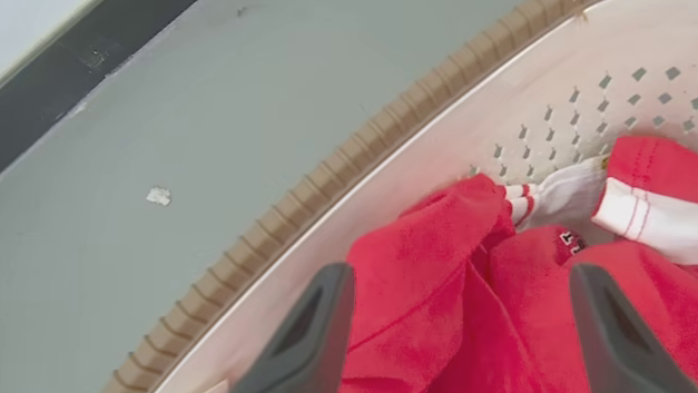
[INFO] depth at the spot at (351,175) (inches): 6.6
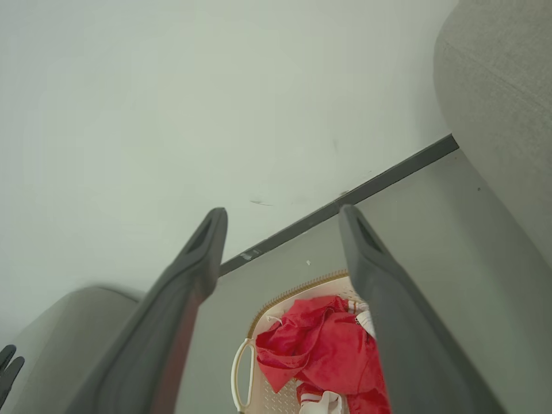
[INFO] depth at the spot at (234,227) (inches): 31.6
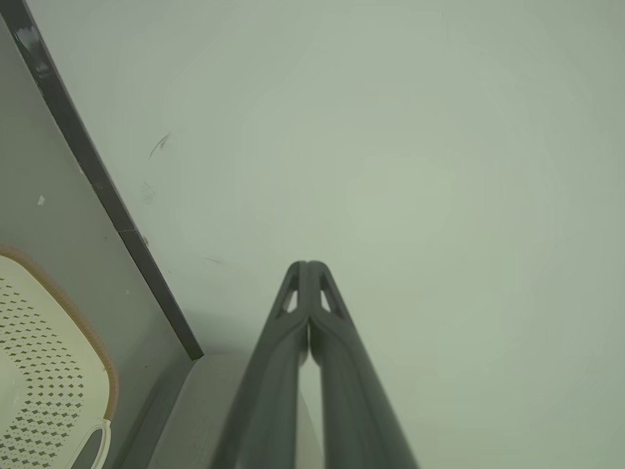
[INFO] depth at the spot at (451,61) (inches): 16.8
